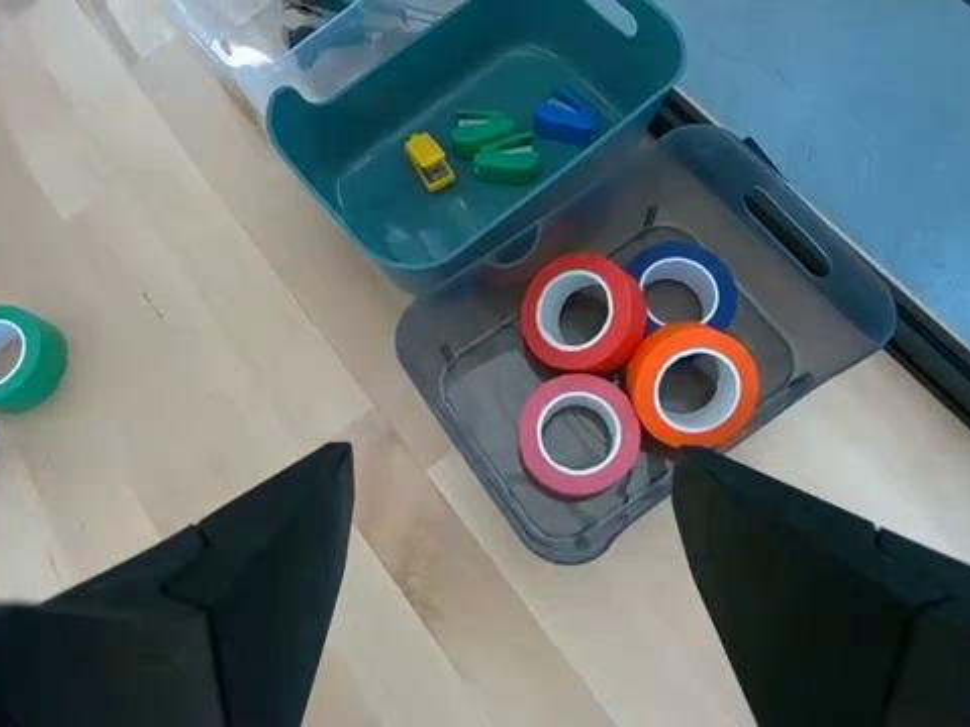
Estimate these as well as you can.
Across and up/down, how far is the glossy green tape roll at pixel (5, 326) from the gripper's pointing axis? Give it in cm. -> 28.6 centimeters left, 6.3 centimeters down
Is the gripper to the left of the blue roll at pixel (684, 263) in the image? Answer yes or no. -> Yes
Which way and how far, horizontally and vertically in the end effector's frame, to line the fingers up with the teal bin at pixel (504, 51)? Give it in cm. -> 1.8 centimeters right, 9.5 centimeters up
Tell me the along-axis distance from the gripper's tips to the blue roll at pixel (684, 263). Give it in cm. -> 25.8 centimeters
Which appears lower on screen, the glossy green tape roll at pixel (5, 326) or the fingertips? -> The fingertips
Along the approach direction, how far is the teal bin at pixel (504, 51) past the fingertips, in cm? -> 38.1 centimeters
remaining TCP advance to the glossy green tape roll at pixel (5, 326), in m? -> 0.279 meters
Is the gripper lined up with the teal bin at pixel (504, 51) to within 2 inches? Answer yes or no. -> No
